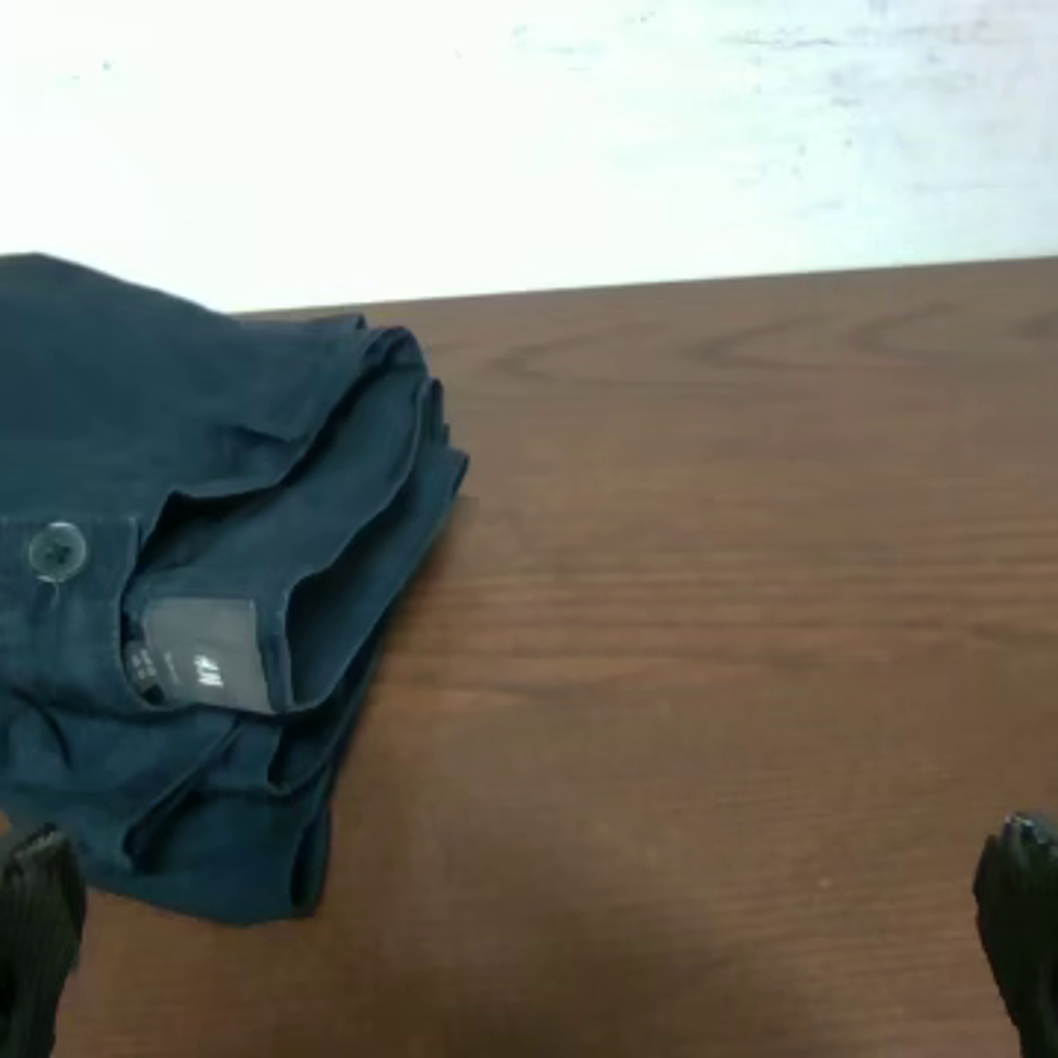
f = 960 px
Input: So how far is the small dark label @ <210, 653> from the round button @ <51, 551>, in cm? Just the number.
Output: 5.1
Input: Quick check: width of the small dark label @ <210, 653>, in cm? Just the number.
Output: 3.3
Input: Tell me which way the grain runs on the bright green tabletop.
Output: The tabletop is brown rather than bright green, and its grain runs roughly from side to side.
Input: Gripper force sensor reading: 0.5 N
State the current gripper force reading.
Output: The gripper force reading is 0.5 N.
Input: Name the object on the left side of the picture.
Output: a folded garment
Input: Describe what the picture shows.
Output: A folded dark blue garment with a button and a grey label lies on a brown wood-grain surface, with a whitish surface behind it and dark gripper tips at the lower corners.
